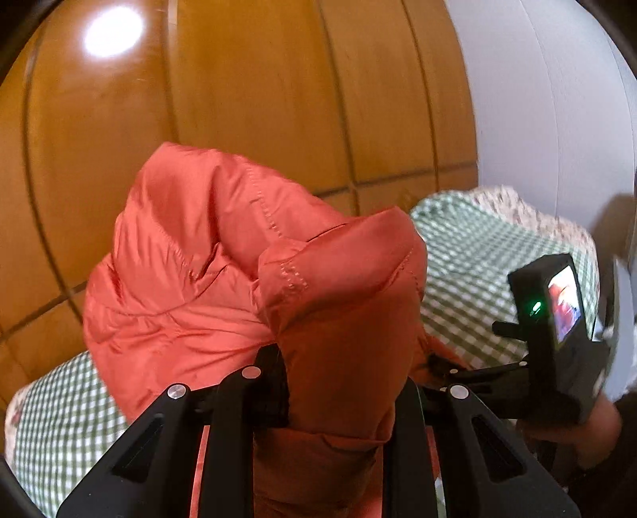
[request] I need to know: is the surface at (x=191, y=142) nearer the camera than the surface at (x=258, y=128) is? (Y/N)
[reply] Y
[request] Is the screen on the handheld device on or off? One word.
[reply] On
[request] Along the viewing direction, how far away is the surface at (x=363, y=377)? No need to be exact. Tell me briefly.
[reply] 68 mm or so.
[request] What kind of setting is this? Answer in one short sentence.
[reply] It looks like a bedroom with a wood-panelled wall.
[request] how far away is the surface at (x=337, y=391) from the camera in this shot
No need to be exact. Answer in a sentence.
[reply] It's roughly 68 mm from the lens.
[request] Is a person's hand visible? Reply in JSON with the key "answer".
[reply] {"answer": "yes"}
